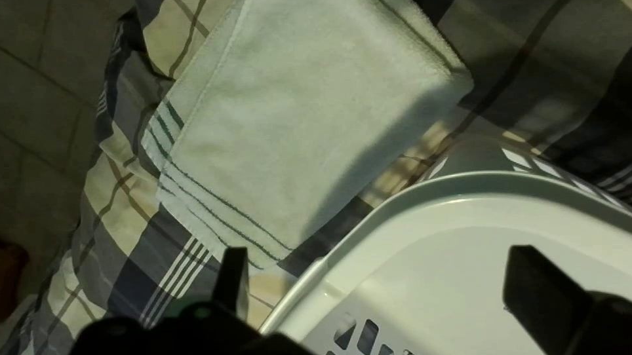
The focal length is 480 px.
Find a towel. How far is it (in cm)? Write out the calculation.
Pixel: (323, 77)
Opposite edges: (218, 24), (363, 187)
Size in pixels = sqrt((363 - 218)^2 + (187 - 24)^2) = 218 px
Actual size: about 23.2 cm
Depth = focal length * actual size / size in pixels = 480 * 23.2 / 218 = 51.1 cm
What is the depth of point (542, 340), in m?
0.138
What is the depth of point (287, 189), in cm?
54.3
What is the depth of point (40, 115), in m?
1.637
